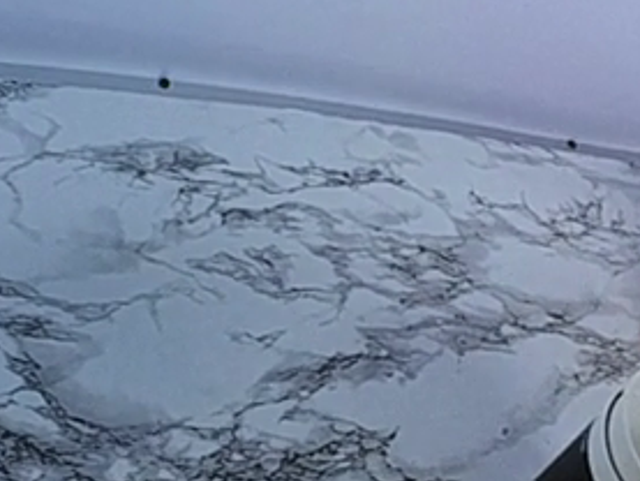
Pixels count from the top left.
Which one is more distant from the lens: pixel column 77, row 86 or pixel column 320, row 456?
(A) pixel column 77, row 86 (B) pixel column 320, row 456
A
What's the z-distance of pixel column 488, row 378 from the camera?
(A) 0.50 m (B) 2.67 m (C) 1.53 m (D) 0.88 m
A
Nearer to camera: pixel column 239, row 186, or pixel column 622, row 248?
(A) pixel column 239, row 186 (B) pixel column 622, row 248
A
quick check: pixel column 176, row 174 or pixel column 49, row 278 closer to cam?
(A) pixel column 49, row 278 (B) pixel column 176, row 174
A
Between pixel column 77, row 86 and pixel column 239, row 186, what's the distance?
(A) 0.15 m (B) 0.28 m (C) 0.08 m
A
